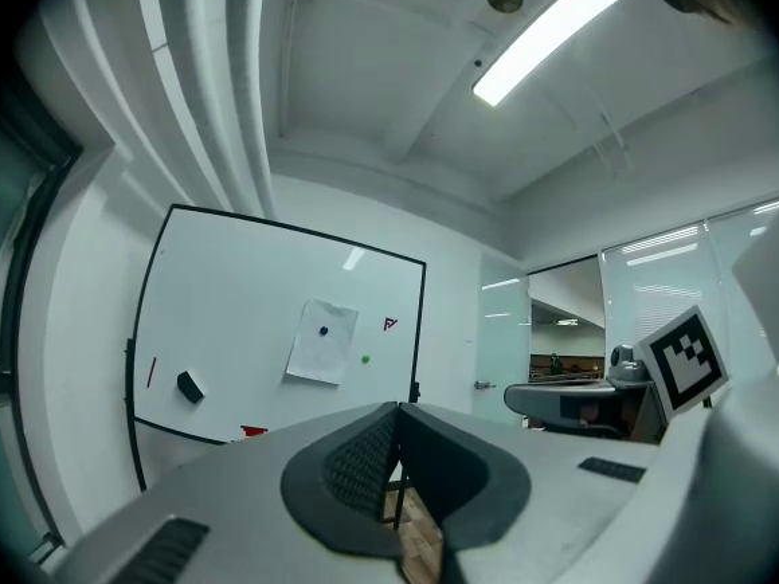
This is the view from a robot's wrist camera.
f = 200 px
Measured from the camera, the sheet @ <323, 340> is 74.5 cm away.
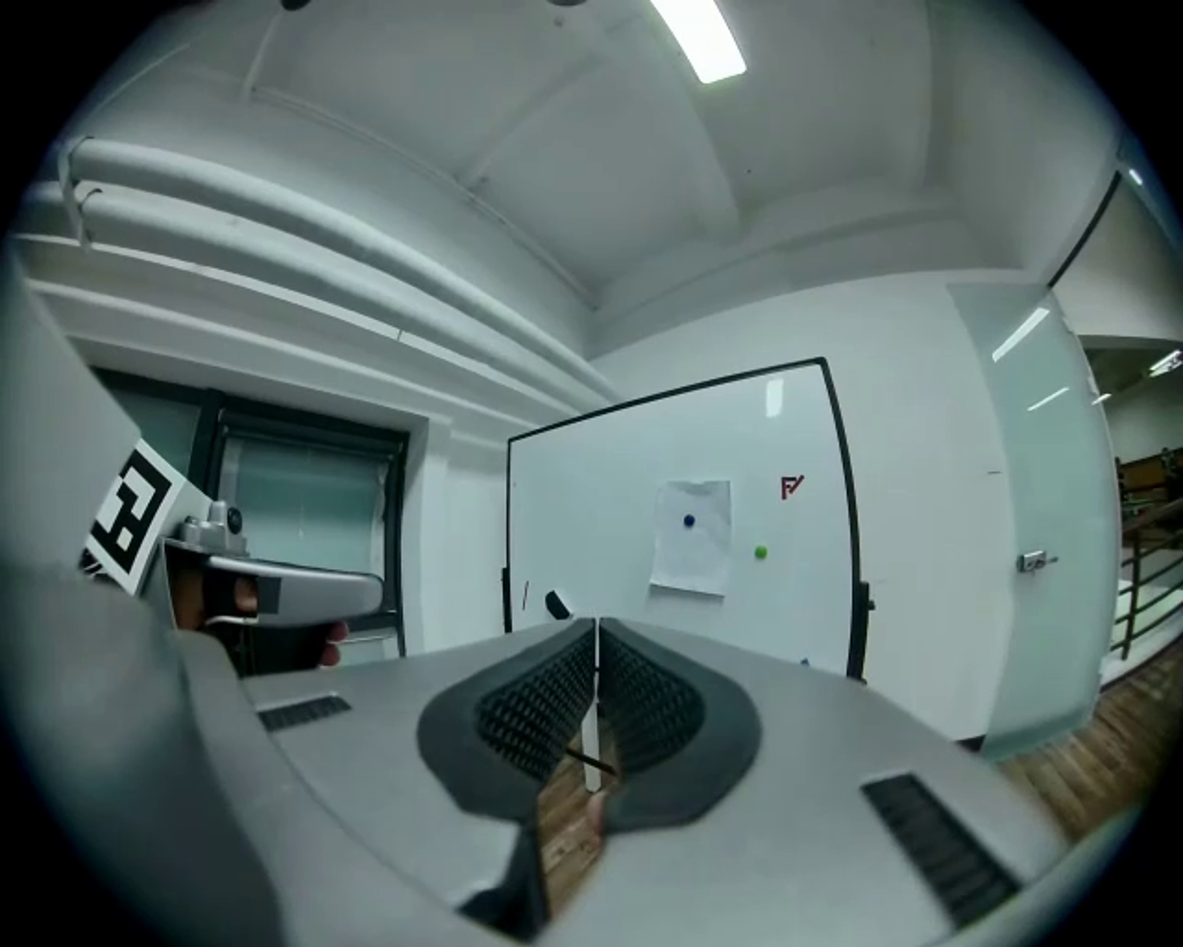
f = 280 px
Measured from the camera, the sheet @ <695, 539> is 72.5 cm away.
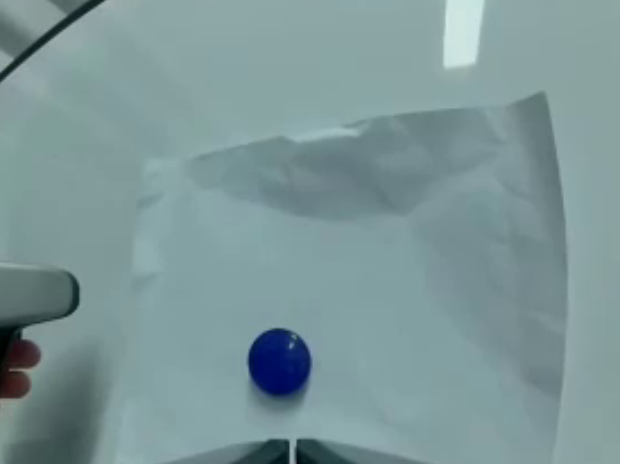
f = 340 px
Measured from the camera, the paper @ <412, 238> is 14.1 cm away.
